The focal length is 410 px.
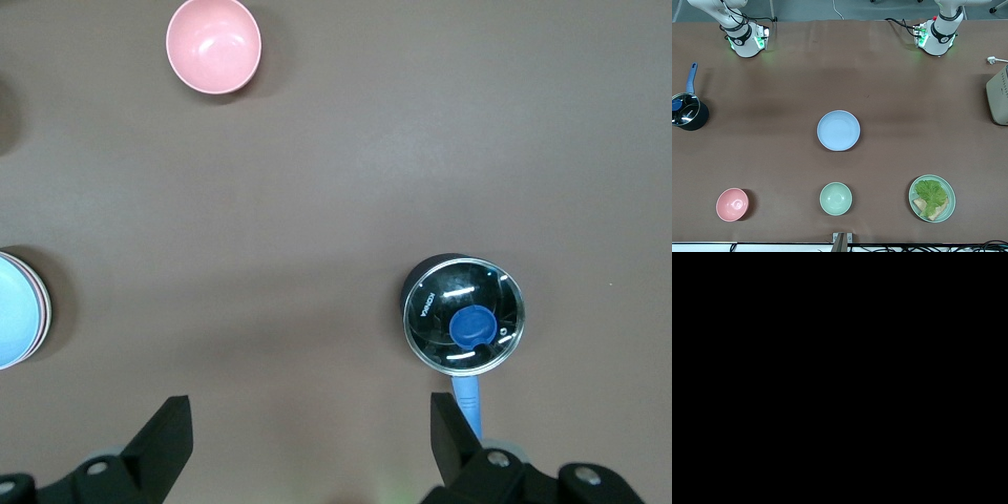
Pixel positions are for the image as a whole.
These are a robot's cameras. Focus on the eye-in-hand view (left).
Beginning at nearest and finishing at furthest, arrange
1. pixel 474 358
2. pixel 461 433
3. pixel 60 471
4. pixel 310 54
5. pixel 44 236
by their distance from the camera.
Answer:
pixel 461 433, pixel 474 358, pixel 310 54, pixel 44 236, pixel 60 471

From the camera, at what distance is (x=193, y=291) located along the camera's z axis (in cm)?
67.5

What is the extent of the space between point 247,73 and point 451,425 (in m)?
0.608

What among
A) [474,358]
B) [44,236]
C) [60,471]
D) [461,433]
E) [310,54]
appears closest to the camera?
[461,433]

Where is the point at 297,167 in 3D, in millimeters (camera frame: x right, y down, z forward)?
(-65, -136, 643)

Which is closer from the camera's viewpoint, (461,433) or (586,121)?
(461,433)

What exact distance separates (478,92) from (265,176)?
35.4 cm

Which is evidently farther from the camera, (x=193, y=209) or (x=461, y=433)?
(x=193, y=209)

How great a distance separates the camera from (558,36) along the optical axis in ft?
1.972

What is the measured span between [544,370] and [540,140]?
0.375m

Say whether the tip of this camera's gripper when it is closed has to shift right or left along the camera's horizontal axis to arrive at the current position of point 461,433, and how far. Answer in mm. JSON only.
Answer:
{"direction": "right", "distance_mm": 47}

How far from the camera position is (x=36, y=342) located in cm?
64.7

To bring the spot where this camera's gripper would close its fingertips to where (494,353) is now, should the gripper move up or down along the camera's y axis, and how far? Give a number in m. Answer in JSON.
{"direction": "down", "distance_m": 0.082}

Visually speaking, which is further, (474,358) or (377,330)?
(377,330)

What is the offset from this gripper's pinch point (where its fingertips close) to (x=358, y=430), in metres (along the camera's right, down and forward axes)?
(0.045, 0.245, 0.532)

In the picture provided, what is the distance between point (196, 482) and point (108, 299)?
14.17 inches

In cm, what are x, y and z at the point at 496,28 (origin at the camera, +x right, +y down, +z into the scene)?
(23.6, -33.7, 60.3)

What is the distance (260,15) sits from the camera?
61.4 cm

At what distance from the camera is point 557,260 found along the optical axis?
25.40 inches

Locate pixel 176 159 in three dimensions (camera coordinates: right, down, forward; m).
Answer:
(-0.259, -0.152, 0.649)

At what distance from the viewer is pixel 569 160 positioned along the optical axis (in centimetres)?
62.4

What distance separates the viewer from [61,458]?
727 millimetres

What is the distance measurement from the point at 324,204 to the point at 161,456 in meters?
0.544

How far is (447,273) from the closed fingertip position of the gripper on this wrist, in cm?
43.6

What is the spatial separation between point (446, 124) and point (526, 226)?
0.669 feet

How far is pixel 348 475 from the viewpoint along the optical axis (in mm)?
707

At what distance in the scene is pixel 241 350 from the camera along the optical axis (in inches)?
26.95
